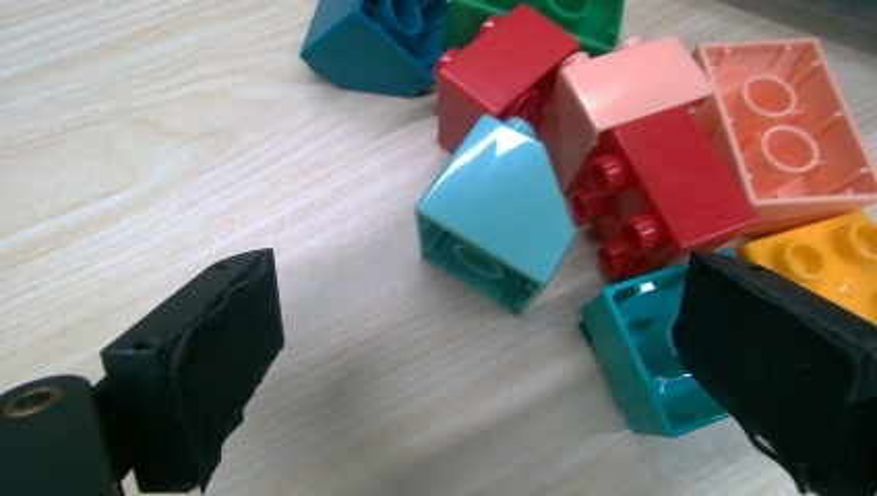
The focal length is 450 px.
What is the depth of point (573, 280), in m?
0.122
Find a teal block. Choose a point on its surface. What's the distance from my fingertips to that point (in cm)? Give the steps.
Where the fingertips would meet: at (476, 277), depth ≈ 11.4 cm
Teal block: at (495, 224), depth ≈ 9.4 cm
Ahead = object depth - fingertip depth = 9.4 - 11.4 = -2.0 cm
Right of the fingertips ≈ 0.2 cm
Down from the fingertips ≈ -1.2 cm
Total distance = sqrt(ahead^2 + right^2 + down^2) = sqrt((-2.0)^2 + 0.2^2 + (-1.2)^2) = 2.3 cm
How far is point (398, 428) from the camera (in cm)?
11.0
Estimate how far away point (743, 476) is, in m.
0.104
